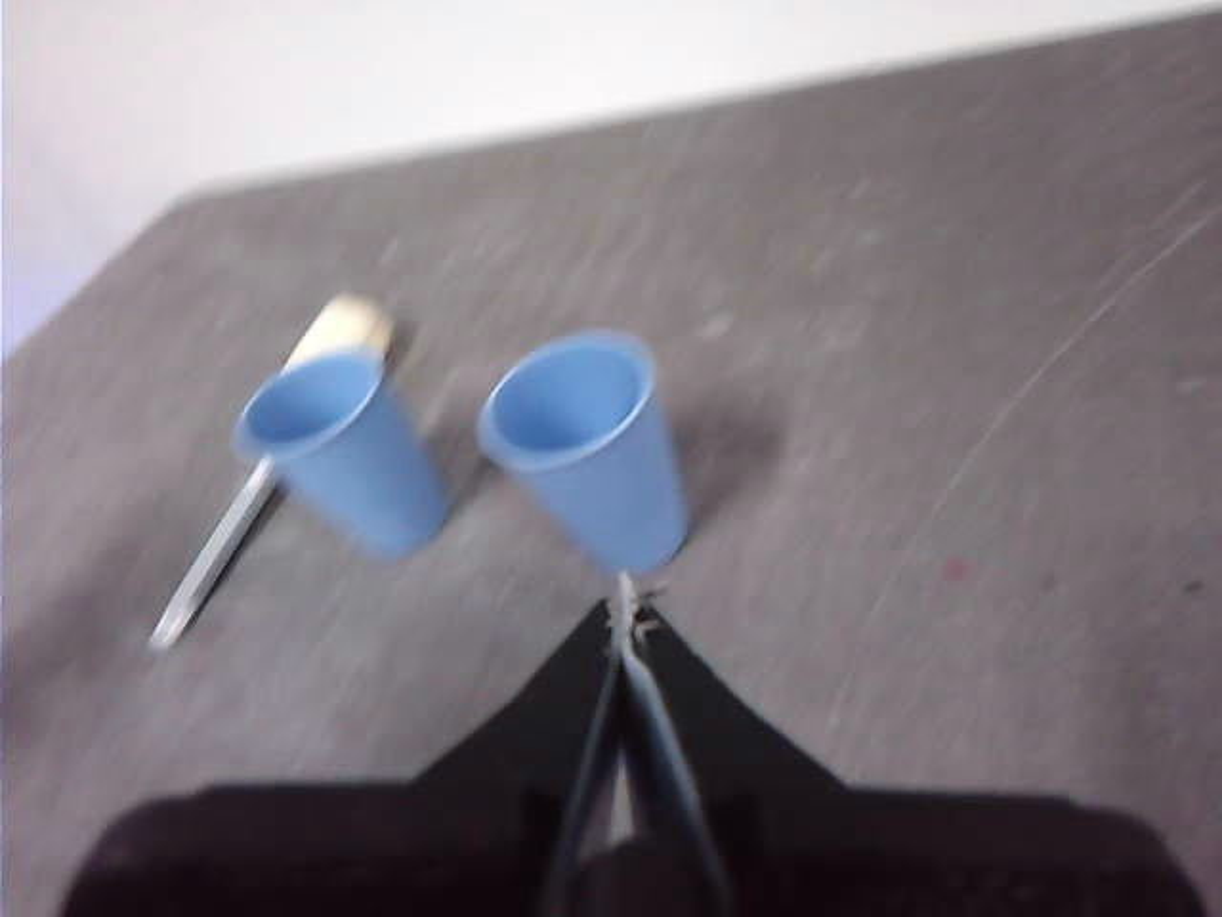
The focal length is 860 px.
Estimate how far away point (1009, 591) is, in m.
0.375
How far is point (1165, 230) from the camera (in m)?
0.485
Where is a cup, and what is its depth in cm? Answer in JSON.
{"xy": [569, 421], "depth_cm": 44.4}
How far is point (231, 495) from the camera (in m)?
0.604
